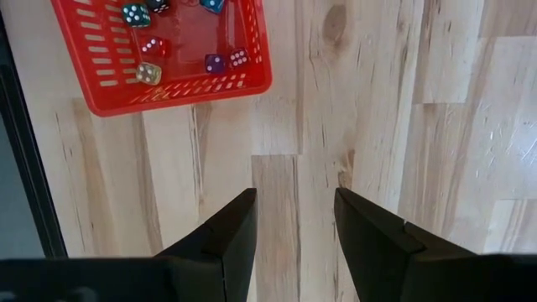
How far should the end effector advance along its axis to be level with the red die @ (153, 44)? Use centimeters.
11.9
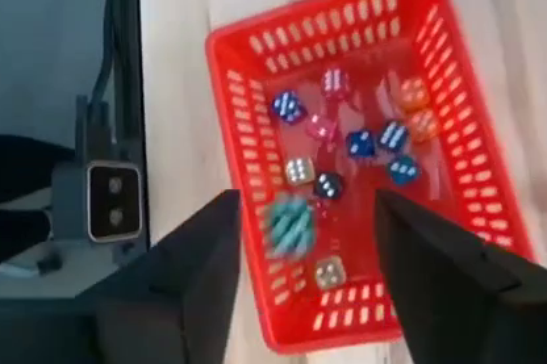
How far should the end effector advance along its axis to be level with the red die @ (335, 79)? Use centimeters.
13.2
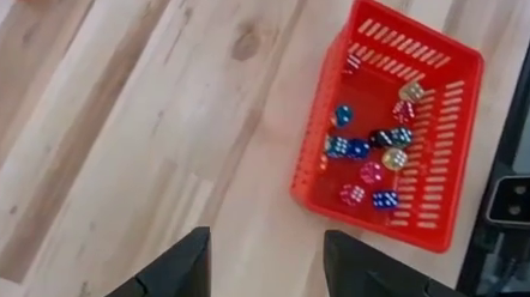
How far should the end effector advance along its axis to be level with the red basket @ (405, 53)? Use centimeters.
21.9
